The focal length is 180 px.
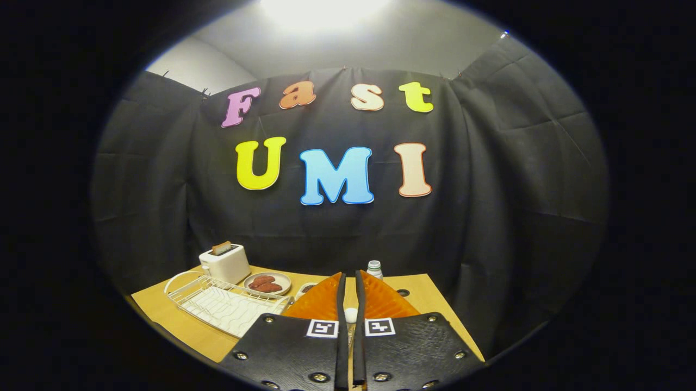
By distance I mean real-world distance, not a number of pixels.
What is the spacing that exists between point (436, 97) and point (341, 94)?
55.8 cm

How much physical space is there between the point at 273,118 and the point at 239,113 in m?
0.275

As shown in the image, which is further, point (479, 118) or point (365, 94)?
point (365, 94)

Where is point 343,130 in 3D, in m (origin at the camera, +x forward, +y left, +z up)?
(0.808, 0.046, 0.405)

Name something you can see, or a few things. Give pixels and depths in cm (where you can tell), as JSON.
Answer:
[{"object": "small dark-rimmed container", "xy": [301, 289], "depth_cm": 58.5}, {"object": "wire dish rack", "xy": [225, 304]}, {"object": "white toaster", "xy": [224, 262], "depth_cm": 51.9}, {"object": "spoon", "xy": [352, 315]}, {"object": "small white bottle", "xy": [374, 267], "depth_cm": 48.1}, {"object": "wooden table", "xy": [157, 309]}]

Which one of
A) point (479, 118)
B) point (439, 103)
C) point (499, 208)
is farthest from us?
point (439, 103)

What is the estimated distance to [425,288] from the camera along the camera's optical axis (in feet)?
1.909

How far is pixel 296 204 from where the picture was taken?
82.5 centimetres

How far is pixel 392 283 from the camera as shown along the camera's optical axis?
656mm

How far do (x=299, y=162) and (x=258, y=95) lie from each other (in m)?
0.630

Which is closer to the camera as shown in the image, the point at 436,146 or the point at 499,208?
the point at 499,208

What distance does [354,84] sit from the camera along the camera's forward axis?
79.4 cm

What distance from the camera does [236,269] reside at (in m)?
0.587

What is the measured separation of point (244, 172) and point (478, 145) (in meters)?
1.215

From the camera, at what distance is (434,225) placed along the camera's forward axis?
0.811 meters

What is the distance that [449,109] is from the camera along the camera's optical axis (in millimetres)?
768

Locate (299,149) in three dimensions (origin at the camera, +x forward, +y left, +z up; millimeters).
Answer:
(812, 262, 301)

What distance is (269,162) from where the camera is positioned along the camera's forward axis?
0.813m
